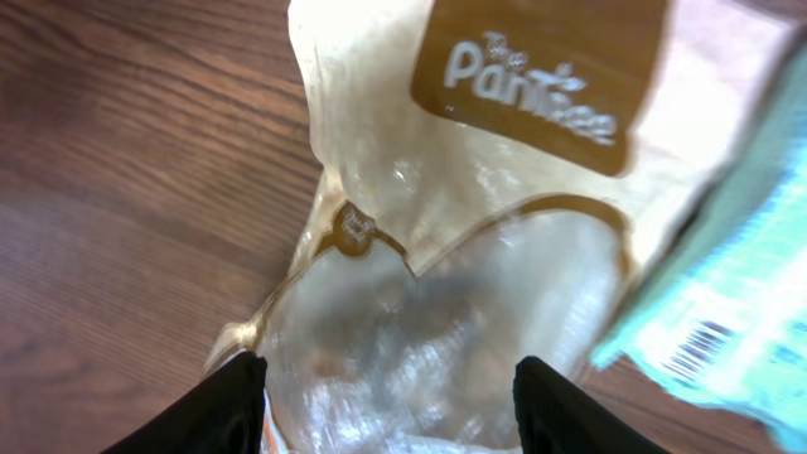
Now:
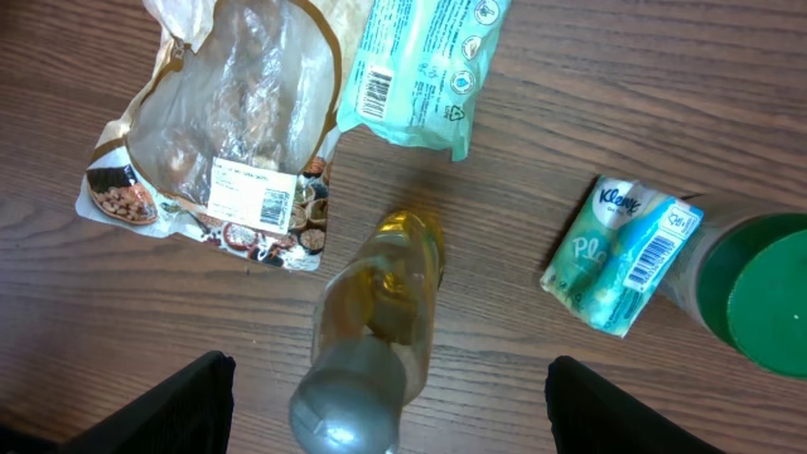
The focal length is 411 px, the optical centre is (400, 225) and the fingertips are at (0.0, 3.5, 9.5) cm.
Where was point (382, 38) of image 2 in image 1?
[742, 279]
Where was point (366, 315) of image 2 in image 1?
out of view
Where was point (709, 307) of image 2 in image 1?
out of view
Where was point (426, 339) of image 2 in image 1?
out of view
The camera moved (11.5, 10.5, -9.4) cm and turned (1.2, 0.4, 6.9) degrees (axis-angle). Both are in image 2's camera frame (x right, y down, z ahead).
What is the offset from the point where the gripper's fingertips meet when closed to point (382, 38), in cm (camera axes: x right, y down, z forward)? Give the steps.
In image 1: (742, 279)
Lens distortion: small
Without the rotation = (742, 279) rotated by (-1.2, -0.4, -6.9) degrees = (742, 246)
Parallax in x = 742 − 382 = 360 px
Pixels from centre = 742 − 400 = 342 px
Depth = (focal length × move right − pixels from centre × move ahead) / parallax = (411 × 11.5 − 342 × (-9.4)) / 360 = (4726.5 − (-3214.8)) / 360 = 7941.3 / 360 = 22.1 cm
Right of the camera = (x − centre x) × depth / focal length = (382 − 400) × 22.1 / 411 = -1.0 cm
Down from the camera = (y − centre y) × depth / focal length = (38 − 225) × 22.1 / 411 = -10.1 cm
Offset = (right, down, depth) − fingertips = (-1.0, -10.1, 22.1) − (0.0, 3.5, 9.5) = (-1.0, -13.6, 12.6) cm
Would closing now pinch that exact spot? no
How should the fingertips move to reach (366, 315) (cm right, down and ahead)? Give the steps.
In image 1: out of view, so can't triangulate
Estimated depth ≈ 13.4 cm
Right of the camera = (x − centre x) × depth / focal length = (366 − 400) × 13.4 / 411 = -1.1 cm
Down from the camera = (y − centre y) × depth / focal length = (315 − 225) × 13.4 / 411 = 2.9 cm
Offset = (right, down, depth) − fingertips = (-1.1, 2.9, 13.4) − (0.0, 3.5, 9.5) = (-1.1, -0.6, 3.9) cm
Would closing now pinch that exact spot? no
